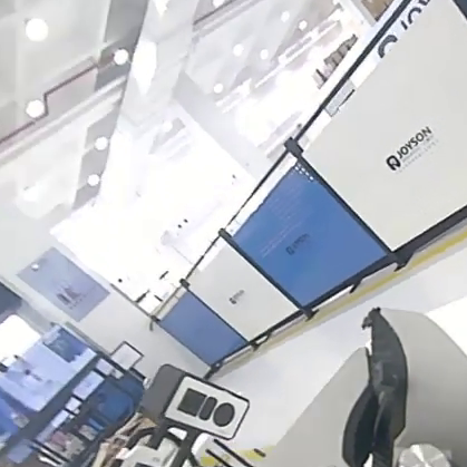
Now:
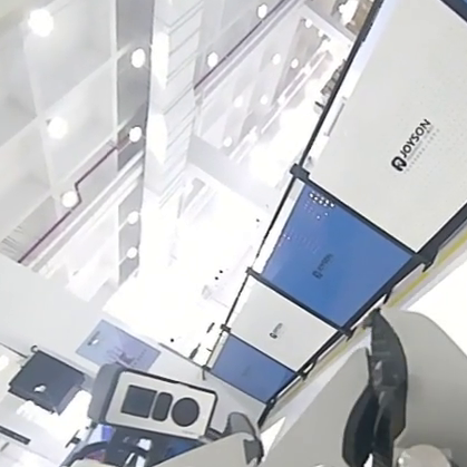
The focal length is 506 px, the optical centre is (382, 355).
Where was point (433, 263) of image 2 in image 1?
[406, 265]
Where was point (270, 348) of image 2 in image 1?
[227, 312]
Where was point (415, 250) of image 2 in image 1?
[391, 248]
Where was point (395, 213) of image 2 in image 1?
[378, 208]
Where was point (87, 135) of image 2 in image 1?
[67, 45]
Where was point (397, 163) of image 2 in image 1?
[392, 161]
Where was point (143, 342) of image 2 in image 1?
[92, 279]
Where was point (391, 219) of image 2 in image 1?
[374, 213]
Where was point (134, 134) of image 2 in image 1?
[119, 56]
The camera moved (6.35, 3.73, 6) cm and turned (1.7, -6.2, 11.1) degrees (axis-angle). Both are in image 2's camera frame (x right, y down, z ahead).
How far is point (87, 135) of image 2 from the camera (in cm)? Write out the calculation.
In image 1: (67, 45)
Lens distortion: too large to triangulate
Estimated depth: about 608.3 cm
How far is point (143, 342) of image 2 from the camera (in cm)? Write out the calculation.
In image 1: (92, 279)
Lens distortion: too large to triangulate
Estimated depth: about 542.9 cm
